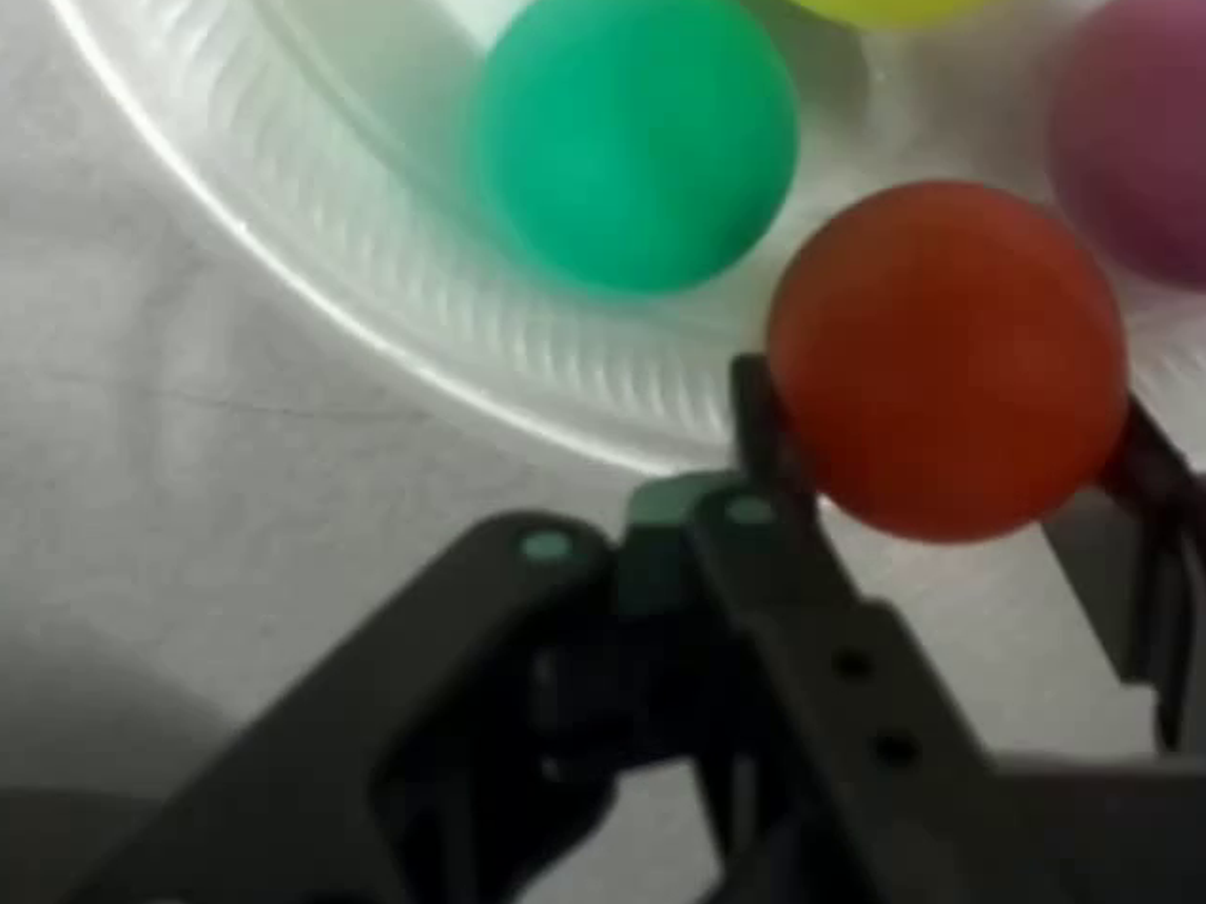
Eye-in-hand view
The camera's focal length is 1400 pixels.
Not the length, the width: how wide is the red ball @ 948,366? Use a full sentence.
The span of the red ball @ 948,366 from edge to edge is 3.6 centimetres.
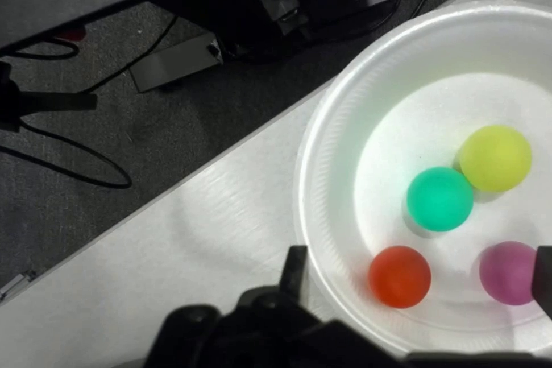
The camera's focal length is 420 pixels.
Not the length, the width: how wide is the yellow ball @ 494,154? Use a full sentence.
The span of the yellow ball @ 494,154 from edge to edge is 3.8 centimetres.
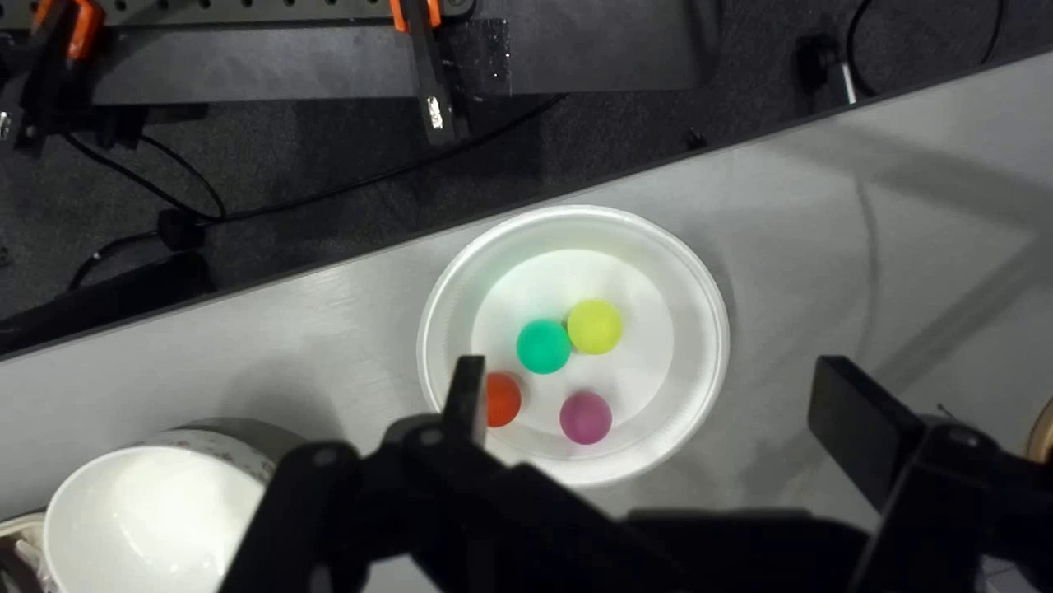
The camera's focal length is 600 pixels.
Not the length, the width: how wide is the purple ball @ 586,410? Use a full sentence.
The span of the purple ball @ 586,410 from edge to edge is 3.8 centimetres.
